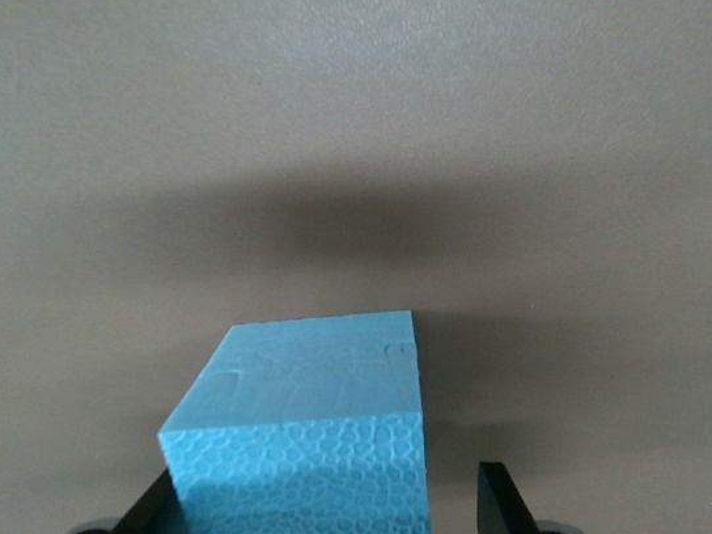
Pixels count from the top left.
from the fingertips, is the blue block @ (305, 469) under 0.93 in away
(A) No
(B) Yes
(A) No
